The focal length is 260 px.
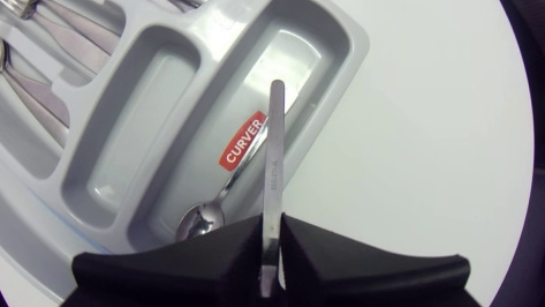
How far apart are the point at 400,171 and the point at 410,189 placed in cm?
2.0

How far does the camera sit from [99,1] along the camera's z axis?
0.429 ft

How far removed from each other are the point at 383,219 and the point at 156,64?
203mm

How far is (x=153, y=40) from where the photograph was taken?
0.132 m

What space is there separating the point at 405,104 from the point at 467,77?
91 mm

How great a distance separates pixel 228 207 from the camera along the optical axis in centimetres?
17.4

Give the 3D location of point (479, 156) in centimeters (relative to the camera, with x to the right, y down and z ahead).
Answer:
(21.1, 0.3, 20.6)

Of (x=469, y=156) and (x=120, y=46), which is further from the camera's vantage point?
(x=469, y=156)

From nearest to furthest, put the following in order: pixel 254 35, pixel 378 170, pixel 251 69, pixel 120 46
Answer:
pixel 120 46
pixel 254 35
pixel 251 69
pixel 378 170

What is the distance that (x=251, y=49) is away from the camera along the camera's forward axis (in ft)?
0.532

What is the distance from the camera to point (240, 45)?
0.139 meters

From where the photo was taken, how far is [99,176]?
0.152m

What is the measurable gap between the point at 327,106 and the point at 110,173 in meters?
0.150

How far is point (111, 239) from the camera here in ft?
0.428

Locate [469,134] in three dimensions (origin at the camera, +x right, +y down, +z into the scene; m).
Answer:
(0.191, -0.018, 0.202)

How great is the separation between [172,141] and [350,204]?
0.440ft

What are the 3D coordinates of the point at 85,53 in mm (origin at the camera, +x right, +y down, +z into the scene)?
(-142, -75, 152)

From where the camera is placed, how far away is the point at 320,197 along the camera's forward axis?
18.6 centimetres

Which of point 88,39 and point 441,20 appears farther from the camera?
point 441,20

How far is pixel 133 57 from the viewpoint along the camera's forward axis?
0.128 meters

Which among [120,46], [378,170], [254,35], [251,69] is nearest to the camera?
[120,46]

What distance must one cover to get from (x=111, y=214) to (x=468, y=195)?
0.310 meters

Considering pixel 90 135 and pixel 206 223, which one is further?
pixel 206 223
